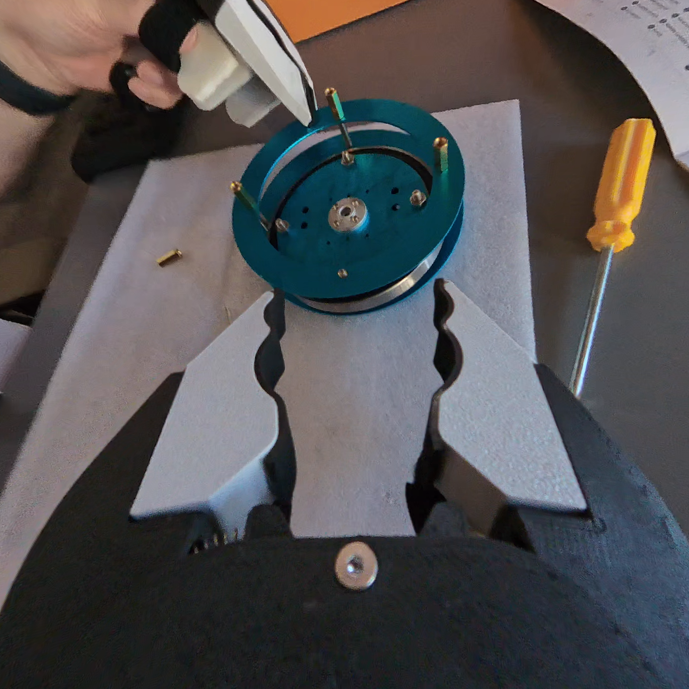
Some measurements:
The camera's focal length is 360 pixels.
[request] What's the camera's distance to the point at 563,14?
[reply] approximately 19.2 cm
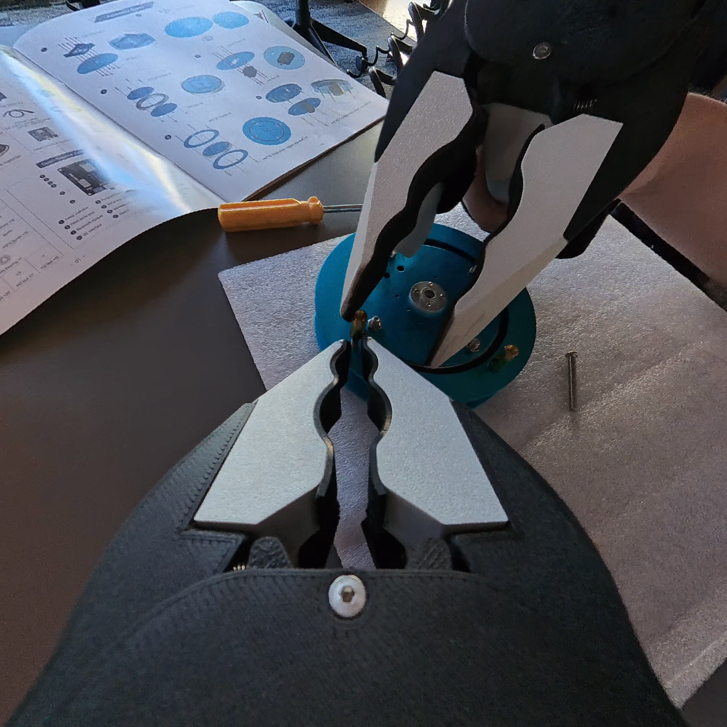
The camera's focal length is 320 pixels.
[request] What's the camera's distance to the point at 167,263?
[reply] approximately 20.5 cm
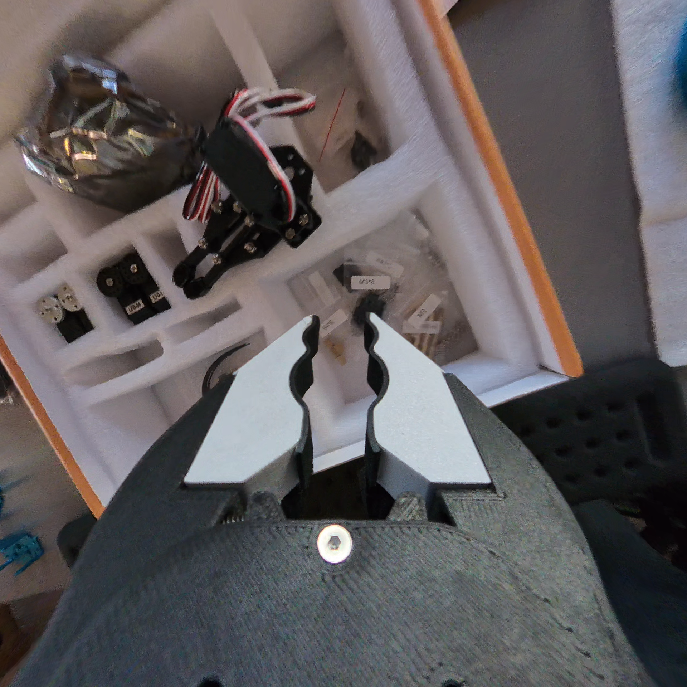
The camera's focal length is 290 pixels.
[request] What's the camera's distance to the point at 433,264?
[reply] approximately 21.7 cm
